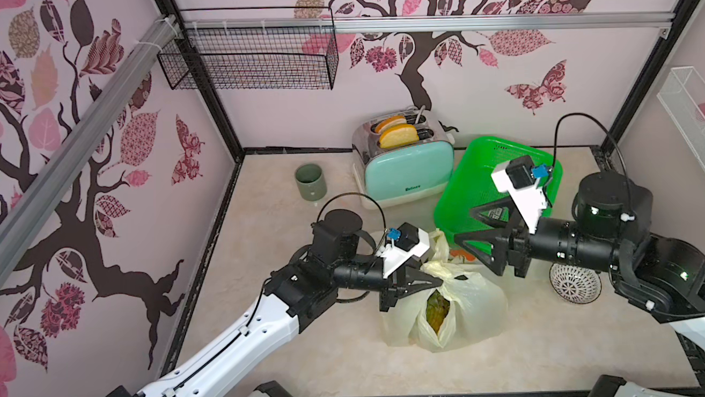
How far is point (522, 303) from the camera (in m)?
0.917
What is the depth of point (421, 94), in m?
1.127
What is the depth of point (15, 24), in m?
0.563
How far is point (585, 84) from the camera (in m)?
1.115
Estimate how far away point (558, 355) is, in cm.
83.8
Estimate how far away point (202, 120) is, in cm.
109.6
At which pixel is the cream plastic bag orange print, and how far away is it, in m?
(477, 305), 0.655 m
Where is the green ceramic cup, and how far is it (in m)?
(310, 179), 1.063 m
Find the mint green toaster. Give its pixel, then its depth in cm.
(385, 177), 97.7 cm
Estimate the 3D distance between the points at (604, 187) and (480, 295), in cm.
30.4
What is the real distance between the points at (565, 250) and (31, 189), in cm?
75.8
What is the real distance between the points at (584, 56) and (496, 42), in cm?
24.7
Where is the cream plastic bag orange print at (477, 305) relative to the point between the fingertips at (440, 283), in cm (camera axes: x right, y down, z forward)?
6.2, 3.7, 0.0
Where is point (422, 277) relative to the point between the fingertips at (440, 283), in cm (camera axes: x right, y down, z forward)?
-3.2, -1.7, -2.8
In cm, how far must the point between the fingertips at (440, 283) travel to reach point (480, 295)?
6.9
